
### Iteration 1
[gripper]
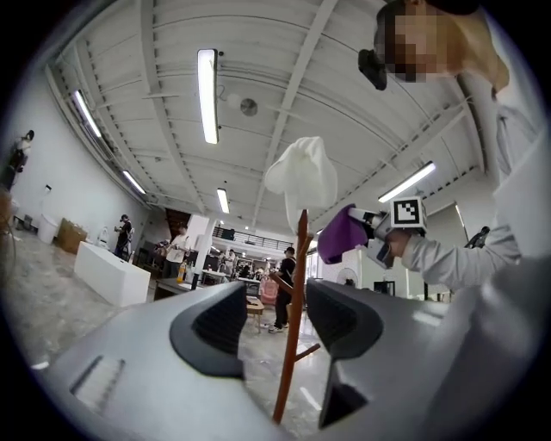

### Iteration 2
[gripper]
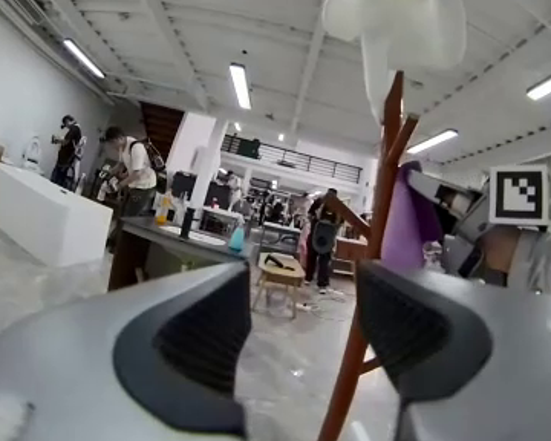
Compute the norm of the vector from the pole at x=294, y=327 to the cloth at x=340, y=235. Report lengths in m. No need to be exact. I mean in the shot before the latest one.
Approximately 0.3 m.

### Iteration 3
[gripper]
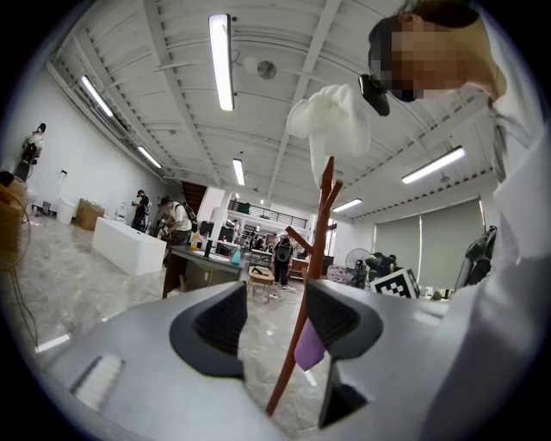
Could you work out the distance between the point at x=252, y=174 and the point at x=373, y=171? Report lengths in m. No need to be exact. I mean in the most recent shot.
That's roughly 3.0 m.
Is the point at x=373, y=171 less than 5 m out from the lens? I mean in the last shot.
yes
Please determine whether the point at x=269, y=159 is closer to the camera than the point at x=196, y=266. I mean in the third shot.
no
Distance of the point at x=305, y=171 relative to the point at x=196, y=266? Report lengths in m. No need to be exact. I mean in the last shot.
~2.8 m
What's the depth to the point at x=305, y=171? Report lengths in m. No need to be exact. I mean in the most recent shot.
It's roughly 2.9 m from the lens.
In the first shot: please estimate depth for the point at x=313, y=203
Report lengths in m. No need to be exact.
It's roughly 0.4 m from the lens.
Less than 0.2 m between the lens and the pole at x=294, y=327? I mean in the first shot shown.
no
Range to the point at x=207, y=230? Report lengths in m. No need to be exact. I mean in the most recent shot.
4.0 m from the camera.
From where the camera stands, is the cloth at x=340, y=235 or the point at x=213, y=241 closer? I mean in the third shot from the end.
It's the cloth at x=340, y=235.
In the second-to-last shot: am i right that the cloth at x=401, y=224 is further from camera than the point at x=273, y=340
no
